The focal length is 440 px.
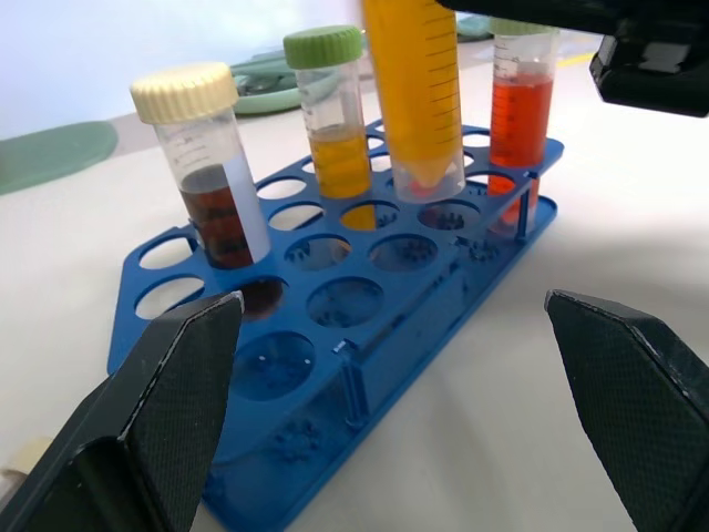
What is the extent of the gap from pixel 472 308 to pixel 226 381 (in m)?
0.140

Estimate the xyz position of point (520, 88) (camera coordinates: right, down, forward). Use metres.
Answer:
(0.078, -0.085, 0.204)

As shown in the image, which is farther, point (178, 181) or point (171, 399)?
point (178, 181)

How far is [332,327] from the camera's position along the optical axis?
156 millimetres

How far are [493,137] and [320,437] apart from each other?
16.9 centimetres

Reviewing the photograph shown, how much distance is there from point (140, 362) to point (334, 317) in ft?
0.318

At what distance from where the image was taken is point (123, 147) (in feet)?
1.563

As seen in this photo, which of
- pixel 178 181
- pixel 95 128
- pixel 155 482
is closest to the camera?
pixel 155 482

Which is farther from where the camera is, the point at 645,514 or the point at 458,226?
the point at 458,226

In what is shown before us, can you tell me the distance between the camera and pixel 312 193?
230mm

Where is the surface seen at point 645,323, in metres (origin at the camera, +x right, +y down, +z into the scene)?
(0.049, 0.009, 0.073)

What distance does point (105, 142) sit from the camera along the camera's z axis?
0.500 m

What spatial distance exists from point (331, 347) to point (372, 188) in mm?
111

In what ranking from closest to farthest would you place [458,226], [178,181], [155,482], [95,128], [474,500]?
[155,482] → [474,500] → [178,181] → [458,226] → [95,128]

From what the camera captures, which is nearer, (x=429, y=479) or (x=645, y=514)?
(x=645, y=514)

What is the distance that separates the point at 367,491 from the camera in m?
0.143

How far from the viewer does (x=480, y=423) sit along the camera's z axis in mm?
158

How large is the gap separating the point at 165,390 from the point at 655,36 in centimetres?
12.5

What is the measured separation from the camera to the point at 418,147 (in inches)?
7.13

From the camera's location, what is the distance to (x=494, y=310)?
0.204m

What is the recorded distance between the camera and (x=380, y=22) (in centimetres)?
15.1

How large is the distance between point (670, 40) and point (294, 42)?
0.443ft

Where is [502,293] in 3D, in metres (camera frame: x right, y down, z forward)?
(0.073, 0.012, 0.214)
